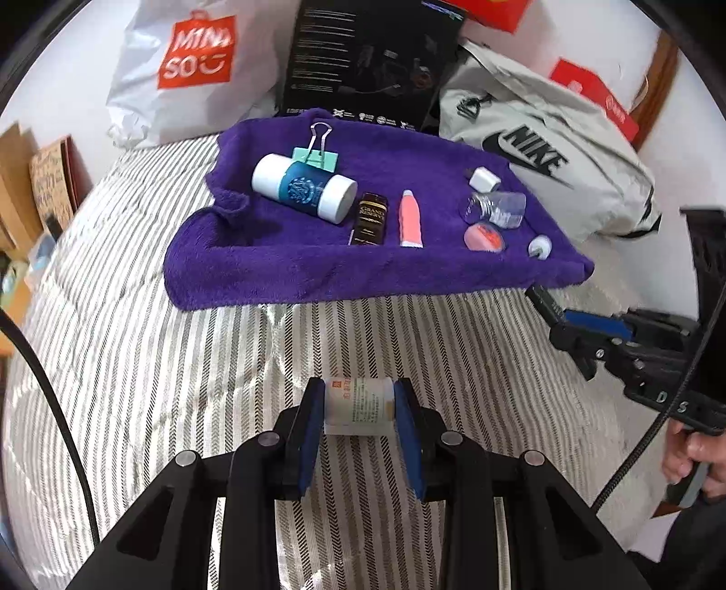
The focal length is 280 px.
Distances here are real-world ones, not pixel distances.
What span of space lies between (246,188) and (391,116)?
270 millimetres

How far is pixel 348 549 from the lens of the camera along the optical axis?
10.0 centimetres

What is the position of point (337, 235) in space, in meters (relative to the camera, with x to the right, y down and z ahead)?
(-0.016, -0.059, 0.200)

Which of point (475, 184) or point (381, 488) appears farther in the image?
point (475, 184)

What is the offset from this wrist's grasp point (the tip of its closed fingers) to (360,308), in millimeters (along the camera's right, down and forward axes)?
(1, -39, 45)

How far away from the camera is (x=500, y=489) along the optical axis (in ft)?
0.201

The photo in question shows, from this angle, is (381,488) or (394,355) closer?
(381,488)

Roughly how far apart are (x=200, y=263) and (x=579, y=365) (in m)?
0.239

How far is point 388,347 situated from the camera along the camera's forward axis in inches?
6.52

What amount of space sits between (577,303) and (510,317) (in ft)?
0.414

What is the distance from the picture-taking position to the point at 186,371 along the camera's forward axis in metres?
0.131

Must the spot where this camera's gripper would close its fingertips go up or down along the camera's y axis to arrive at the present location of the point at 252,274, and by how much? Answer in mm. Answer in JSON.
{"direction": "up", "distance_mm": 56}

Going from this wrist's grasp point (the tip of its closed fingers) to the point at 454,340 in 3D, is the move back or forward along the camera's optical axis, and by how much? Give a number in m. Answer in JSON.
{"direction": "forward", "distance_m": 0.047}

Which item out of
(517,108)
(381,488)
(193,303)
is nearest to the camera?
(381,488)

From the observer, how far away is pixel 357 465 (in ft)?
0.409

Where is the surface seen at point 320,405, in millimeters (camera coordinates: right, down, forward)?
(-15, 34, 102)

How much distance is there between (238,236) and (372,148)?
0.667ft

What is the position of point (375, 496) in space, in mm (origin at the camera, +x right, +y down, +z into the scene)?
(8, 90, 117)

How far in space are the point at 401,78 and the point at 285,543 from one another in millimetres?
472

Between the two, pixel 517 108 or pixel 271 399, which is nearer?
pixel 271 399

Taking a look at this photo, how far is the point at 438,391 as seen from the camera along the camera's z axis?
0.511 ft

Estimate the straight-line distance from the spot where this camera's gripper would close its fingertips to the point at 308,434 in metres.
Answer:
0.052

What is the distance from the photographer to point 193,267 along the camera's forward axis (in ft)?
0.423

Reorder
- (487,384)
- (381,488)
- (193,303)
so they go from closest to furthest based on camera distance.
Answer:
(381,488) → (193,303) → (487,384)

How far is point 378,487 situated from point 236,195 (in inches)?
7.22

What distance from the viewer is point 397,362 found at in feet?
0.529

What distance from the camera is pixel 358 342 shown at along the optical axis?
16.2cm
